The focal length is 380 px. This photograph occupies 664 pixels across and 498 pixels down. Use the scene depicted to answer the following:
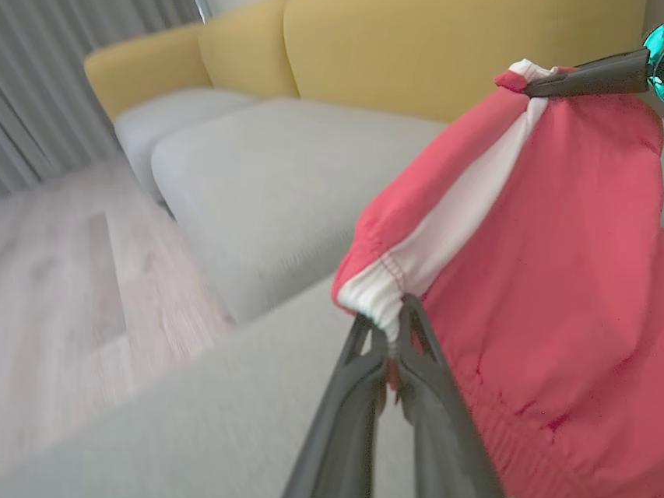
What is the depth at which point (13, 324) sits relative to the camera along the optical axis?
52.47 inches

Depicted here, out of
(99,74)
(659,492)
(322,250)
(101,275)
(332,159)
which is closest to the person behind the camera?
(659,492)

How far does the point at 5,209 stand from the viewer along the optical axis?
2612 mm

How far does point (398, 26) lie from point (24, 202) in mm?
2687

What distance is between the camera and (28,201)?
2.623m

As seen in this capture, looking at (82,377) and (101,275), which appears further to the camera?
(101,275)

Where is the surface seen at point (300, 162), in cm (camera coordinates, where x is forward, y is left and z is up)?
(76.9, 5.7, 16.8)

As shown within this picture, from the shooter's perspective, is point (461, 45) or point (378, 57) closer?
point (461, 45)

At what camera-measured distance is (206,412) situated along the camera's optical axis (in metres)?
0.306

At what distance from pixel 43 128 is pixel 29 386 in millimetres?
2570

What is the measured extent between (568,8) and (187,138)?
1057 millimetres

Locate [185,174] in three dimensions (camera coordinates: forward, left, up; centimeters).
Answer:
(98.1, 34.5, 17.6)

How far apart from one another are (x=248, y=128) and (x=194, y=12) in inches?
102.97

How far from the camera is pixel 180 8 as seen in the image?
3096 millimetres

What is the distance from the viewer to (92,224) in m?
1.931

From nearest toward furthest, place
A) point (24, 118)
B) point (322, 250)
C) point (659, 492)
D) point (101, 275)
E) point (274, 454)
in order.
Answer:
point (659, 492), point (274, 454), point (322, 250), point (101, 275), point (24, 118)

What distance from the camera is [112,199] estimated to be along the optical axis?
7.165ft

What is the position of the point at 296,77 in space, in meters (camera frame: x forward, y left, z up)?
(1.504, 0.128, 0.644)

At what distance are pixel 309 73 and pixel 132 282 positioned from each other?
3.055 feet

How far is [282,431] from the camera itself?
266 millimetres

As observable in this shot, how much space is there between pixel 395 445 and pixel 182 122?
5.193ft

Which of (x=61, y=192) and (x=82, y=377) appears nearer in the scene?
(x=82, y=377)

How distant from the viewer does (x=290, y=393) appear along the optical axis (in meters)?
0.293
